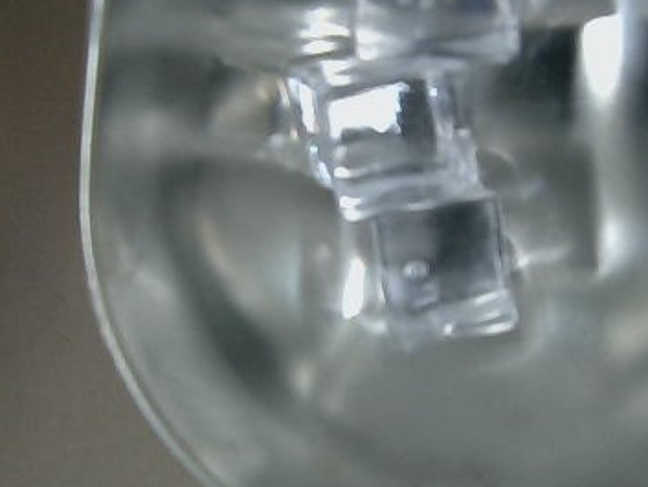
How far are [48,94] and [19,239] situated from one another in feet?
0.20

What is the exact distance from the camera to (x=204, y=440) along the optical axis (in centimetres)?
10.3

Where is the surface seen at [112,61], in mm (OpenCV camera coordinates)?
(-28, -24, 117)

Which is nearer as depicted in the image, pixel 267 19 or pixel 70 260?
pixel 267 19

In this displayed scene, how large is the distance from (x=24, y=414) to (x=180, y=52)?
0.30m

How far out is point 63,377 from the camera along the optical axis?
37.0 centimetres

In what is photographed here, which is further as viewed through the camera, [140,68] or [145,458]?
[145,458]

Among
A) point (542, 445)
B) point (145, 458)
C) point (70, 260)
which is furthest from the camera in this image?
point (145, 458)

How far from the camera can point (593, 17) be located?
12.0 cm

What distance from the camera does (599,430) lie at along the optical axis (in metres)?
0.10

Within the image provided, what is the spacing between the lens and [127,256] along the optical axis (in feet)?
0.37

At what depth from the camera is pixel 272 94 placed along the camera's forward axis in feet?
0.39

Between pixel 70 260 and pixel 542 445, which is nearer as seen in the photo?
pixel 542 445

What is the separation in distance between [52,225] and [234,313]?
0.777 ft

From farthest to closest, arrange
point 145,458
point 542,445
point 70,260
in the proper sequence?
point 145,458, point 70,260, point 542,445

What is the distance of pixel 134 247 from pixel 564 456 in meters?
0.06

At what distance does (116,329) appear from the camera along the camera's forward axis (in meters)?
0.11

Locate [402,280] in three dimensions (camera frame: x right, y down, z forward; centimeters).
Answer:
(1.1, 0.5, 11.4)

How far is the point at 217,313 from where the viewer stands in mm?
112

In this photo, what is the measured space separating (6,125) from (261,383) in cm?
23.2

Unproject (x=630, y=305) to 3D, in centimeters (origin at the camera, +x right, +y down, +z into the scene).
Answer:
(4.2, 0.8, 11.3)

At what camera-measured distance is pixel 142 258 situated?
11.2 cm
